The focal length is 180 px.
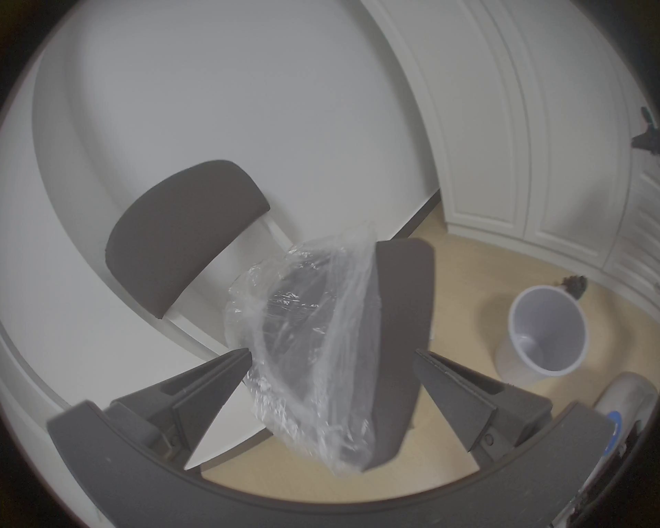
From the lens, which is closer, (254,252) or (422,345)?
(422,345)

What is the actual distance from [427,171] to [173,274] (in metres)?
1.278

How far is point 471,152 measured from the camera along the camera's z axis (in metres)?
0.493

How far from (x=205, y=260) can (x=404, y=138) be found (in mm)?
1025

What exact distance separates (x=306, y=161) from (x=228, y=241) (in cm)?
40.5

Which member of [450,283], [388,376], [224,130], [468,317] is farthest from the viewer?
[450,283]

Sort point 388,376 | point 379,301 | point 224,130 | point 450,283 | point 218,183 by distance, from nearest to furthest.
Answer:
point 388,376 → point 379,301 → point 218,183 → point 224,130 → point 450,283

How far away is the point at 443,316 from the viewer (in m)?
0.603

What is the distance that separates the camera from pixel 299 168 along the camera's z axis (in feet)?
1.899

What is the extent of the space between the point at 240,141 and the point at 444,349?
0.958 m

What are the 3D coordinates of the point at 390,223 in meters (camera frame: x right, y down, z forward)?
(0.324, -0.219, 0.899)

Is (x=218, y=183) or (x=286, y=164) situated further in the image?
(x=286, y=164)

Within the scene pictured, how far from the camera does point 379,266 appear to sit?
342mm

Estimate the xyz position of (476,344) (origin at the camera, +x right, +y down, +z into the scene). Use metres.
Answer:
(0.504, 0.271, 0.467)

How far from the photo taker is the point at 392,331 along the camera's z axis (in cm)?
23.9

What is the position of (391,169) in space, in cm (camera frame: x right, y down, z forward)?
(30.5, -47.0, 79.1)

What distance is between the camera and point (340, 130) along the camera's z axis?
598 mm

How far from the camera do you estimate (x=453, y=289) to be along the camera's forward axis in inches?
25.79

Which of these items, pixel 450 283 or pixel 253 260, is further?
pixel 450 283

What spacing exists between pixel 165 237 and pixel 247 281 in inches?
7.57

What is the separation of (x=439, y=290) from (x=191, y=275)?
33.36 inches

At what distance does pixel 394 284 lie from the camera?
29.7 cm

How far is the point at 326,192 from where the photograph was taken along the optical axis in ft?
2.169
